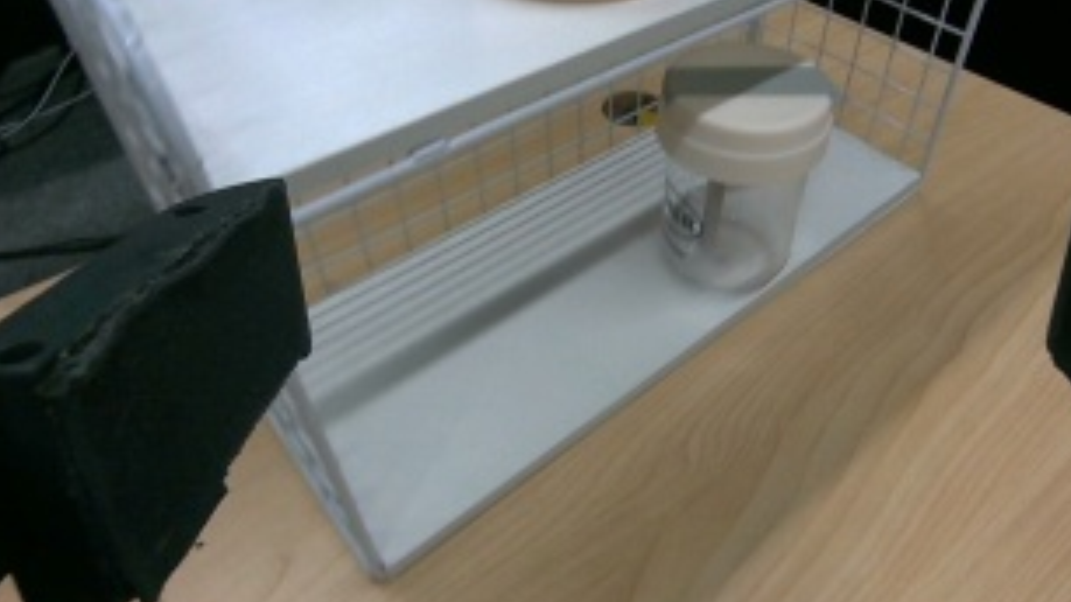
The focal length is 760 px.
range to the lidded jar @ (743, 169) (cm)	33.9
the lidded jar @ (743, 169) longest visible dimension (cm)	12.5
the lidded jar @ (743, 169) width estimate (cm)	6.6
